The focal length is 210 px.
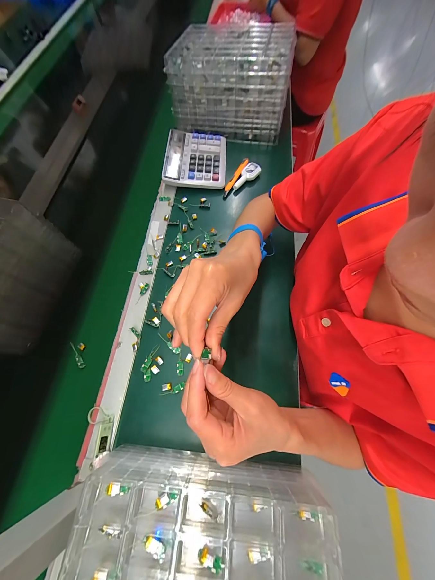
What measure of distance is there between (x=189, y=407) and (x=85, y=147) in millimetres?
1681

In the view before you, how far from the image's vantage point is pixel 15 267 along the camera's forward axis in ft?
1.21

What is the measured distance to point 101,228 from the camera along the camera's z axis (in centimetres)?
192.0

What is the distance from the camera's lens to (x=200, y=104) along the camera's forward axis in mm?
547

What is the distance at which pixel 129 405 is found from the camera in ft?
1.20

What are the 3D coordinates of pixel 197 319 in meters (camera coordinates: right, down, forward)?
(-0.017, 0.026, 0.182)

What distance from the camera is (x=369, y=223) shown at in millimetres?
207

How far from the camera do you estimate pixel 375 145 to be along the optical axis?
0.727ft

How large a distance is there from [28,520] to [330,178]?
21.40 inches

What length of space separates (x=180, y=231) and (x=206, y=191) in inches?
4.94

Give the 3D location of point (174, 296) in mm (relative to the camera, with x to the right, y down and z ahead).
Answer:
(-42, 6, 205)

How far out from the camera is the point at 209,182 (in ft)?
1.71

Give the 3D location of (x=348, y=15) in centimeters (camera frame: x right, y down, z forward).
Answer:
(42.2, -88.2, 67.5)

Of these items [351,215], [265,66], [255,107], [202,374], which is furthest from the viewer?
[255,107]

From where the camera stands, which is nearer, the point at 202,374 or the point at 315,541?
the point at 202,374

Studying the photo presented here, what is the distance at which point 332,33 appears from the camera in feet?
2.24

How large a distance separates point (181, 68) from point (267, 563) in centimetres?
88.5

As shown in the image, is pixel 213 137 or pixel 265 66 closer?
pixel 265 66

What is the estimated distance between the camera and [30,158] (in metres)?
1.29

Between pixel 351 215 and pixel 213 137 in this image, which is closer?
pixel 351 215

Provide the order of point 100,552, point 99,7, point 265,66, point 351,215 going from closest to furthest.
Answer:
point 351,215
point 100,552
point 265,66
point 99,7

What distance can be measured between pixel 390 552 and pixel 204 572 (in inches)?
55.17

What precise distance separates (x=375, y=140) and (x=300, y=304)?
0.22 m
